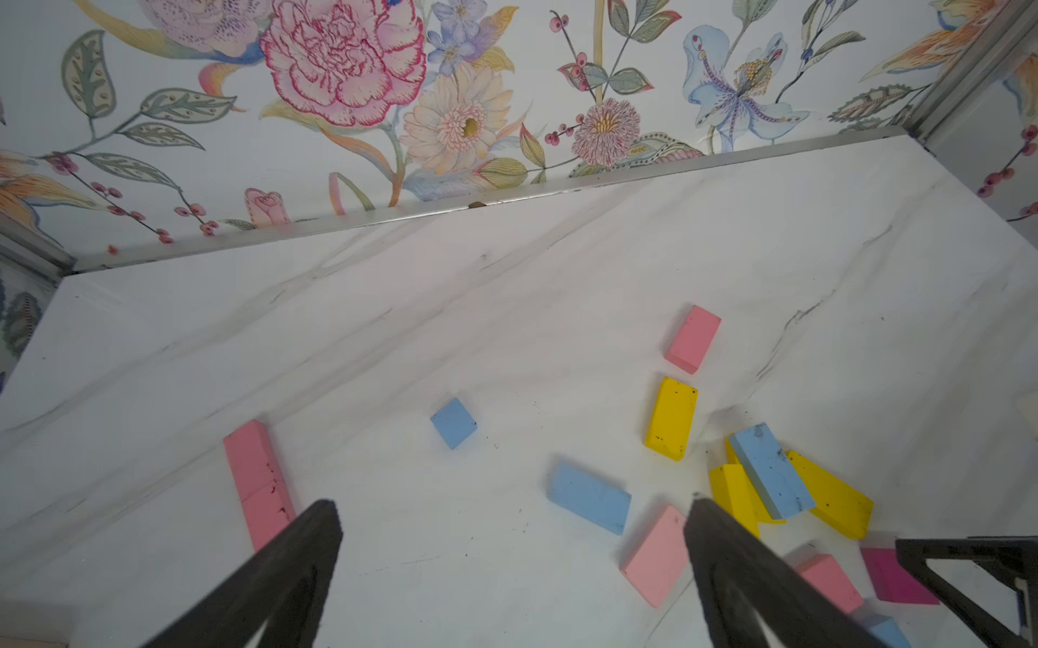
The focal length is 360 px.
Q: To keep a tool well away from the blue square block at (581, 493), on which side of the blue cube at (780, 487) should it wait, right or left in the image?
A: right
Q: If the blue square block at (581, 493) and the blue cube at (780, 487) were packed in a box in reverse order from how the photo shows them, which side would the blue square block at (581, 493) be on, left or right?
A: right
